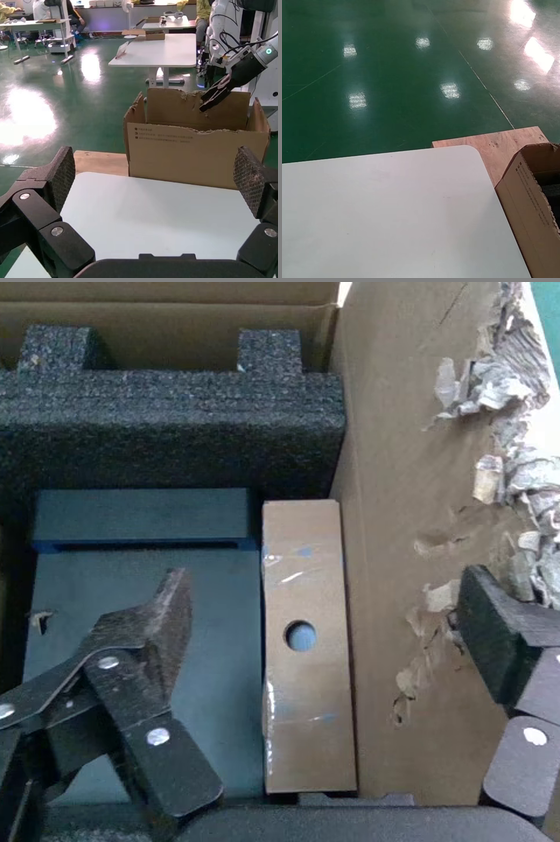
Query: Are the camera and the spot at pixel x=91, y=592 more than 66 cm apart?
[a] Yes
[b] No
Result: [b] No
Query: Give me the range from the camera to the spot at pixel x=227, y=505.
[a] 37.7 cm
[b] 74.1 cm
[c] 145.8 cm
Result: [a] 37.7 cm
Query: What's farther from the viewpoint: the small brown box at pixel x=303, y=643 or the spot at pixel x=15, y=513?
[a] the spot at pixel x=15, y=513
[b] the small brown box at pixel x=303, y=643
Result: [a] the spot at pixel x=15, y=513
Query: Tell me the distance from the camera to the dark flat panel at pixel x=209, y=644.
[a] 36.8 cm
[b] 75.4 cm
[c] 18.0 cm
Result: [a] 36.8 cm
